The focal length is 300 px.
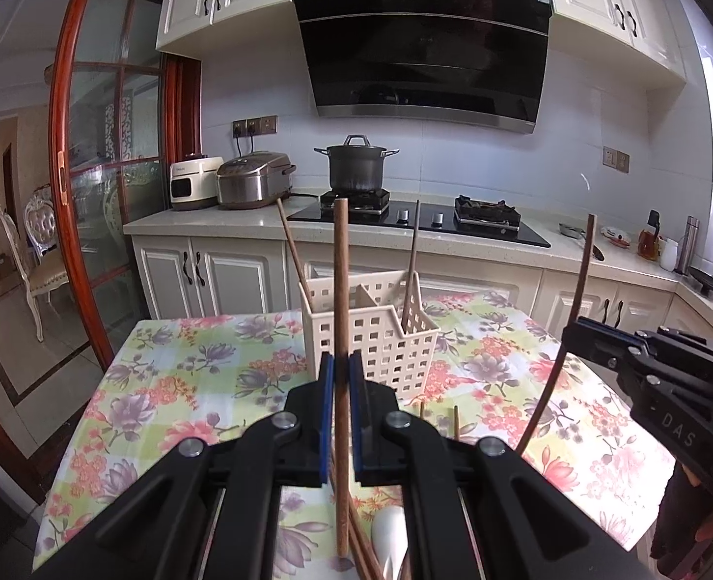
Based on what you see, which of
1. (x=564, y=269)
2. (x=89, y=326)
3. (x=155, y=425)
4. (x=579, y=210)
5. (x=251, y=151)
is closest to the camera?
(x=155, y=425)

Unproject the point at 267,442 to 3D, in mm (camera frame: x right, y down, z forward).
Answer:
(-22, 38, 66)

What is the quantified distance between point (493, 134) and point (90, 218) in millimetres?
1803

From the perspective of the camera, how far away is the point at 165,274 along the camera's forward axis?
1.047m

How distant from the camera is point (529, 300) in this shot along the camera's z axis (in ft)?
2.526

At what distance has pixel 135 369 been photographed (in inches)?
15.06

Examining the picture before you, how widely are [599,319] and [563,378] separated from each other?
21.64 inches

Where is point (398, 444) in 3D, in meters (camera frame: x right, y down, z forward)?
(0.011, 0.041, 0.072)

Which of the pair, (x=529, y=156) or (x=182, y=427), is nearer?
(x=182, y=427)

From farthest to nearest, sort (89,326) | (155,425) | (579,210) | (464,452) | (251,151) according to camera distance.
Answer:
(251,151) → (579,210) → (89,326) → (155,425) → (464,452)

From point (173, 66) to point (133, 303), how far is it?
131.6 centimetres

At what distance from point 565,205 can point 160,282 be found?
1.824 m

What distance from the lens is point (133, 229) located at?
3.210 feet

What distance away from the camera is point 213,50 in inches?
41.82

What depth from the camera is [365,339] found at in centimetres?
31.0

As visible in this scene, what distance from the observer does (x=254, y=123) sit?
127.9 centimetres

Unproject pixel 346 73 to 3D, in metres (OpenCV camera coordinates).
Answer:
(-0.026, -0.832, 0.955)

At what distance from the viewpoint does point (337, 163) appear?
37.65 inches

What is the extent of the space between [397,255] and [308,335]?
52.9cm

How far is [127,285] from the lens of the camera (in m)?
1.219

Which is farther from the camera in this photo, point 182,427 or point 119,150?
point 119,150

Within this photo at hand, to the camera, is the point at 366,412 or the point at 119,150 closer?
the point at 366,412

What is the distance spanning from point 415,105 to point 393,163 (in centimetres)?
28.8
